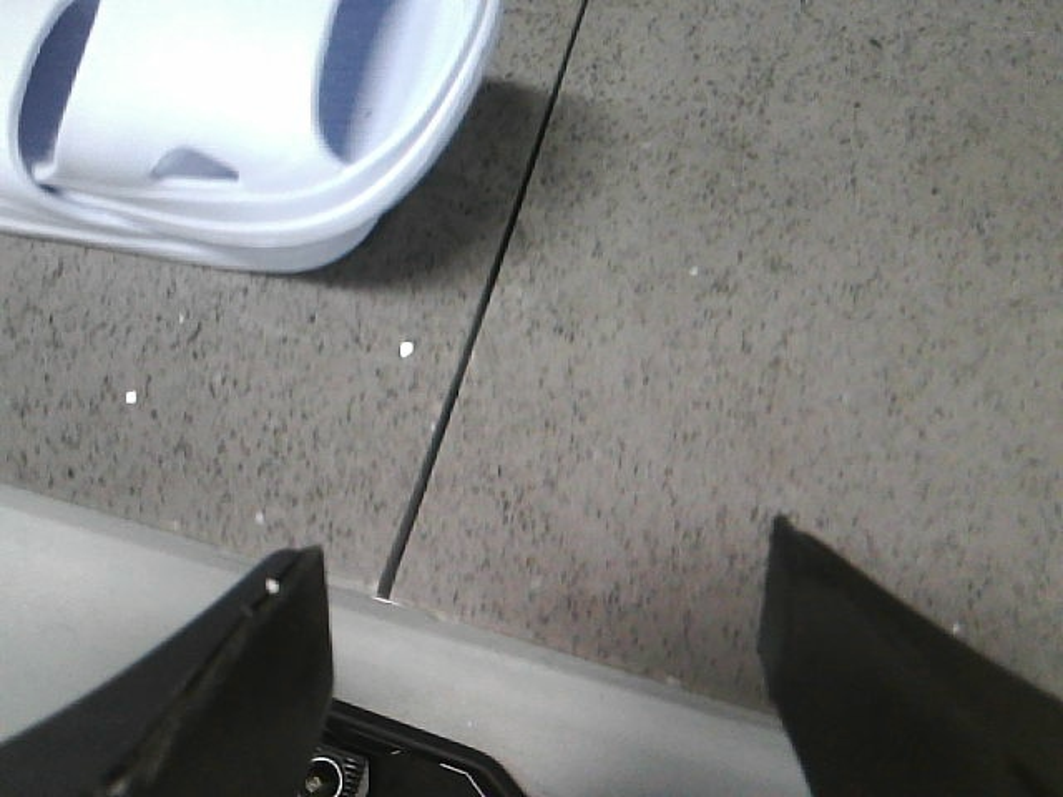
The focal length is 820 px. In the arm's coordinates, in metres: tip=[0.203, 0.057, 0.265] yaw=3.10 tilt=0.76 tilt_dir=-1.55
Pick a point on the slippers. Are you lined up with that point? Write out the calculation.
Slippers: at (235, 133)
Where the gripper would land if lowered straight down: (578, 676)
Gap right in the picture ≈ -0.094 m
Gap up in the picture ≈ 0.152 m
Picture right, in the arm's axes = (cos(yaw), sin(yaw)) = (cos(3.10), sin(3.10)) = (-0.999, 0.042)
Picture up, in the arm's axes = (-sin(yaw), cos(yaw)) = (-0.042, -0.999)
Move = gap right × picture right + gap up × picture up = -0.094 × (-0.999, 0.042) + 0.152 × (-0.042, -0.999) = (0.088, -0.156) m
Target = tip + move = (0.203, 0.057) + (0.088, -0.156) = (0.291, -0.099) m
Length of the move = √(0.088² + (-0.156)²) = 0.179 m
Lined up (within 0.02 m)? 0.179 ≥ 0.02, so no
